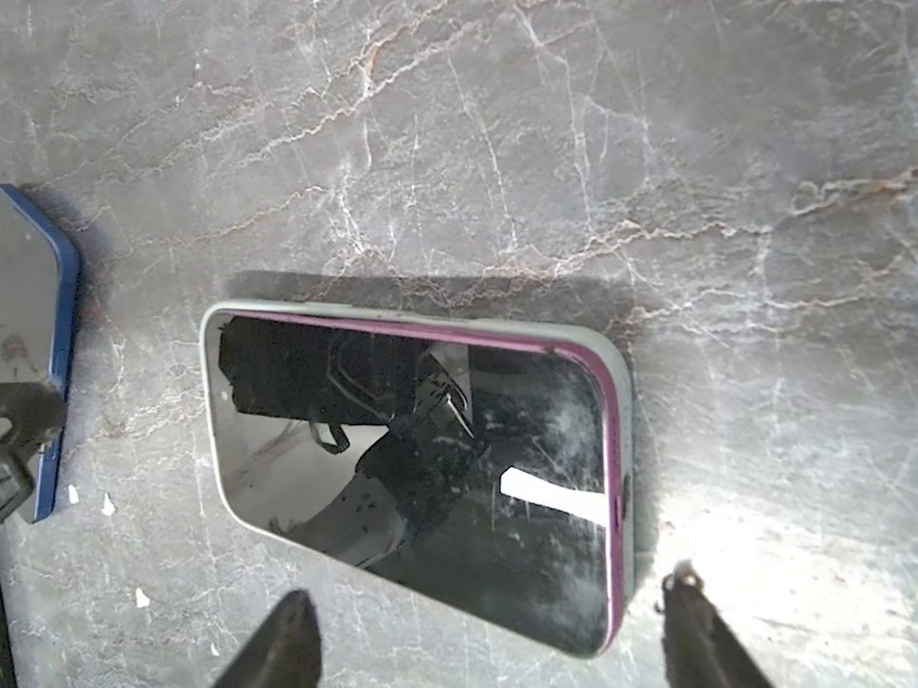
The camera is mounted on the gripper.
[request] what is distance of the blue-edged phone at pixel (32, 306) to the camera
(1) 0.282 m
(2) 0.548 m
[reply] (1)
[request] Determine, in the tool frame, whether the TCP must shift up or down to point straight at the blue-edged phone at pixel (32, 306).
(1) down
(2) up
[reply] (1)
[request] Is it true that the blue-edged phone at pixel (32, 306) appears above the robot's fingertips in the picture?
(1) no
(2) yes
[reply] (2)
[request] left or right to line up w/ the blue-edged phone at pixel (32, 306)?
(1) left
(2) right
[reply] (1)
